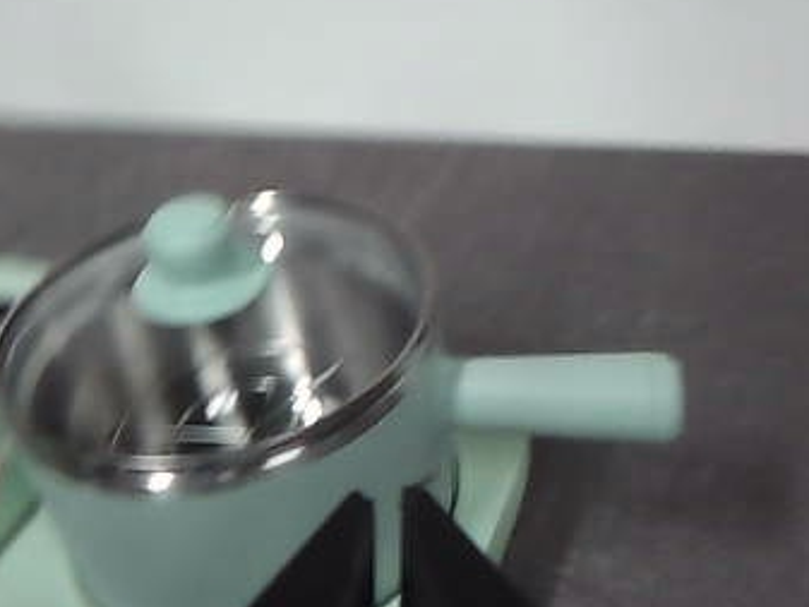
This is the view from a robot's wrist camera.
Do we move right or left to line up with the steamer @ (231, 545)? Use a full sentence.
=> With the gripper as reference, the steamer @ (231, 545) sits to the left.
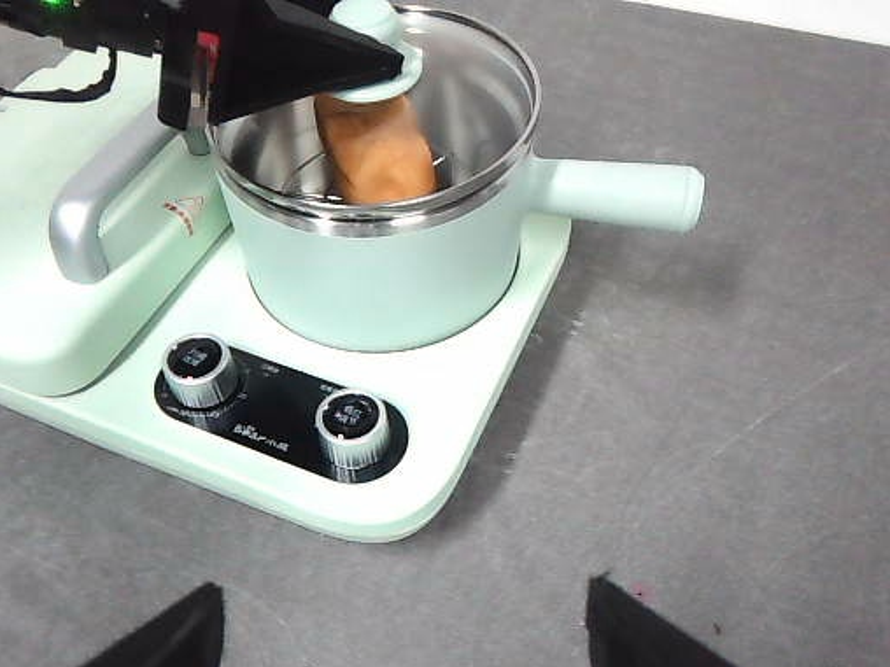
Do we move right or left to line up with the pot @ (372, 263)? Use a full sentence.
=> With the gripper as reference, the pot @ (372, 263) sits to the left.
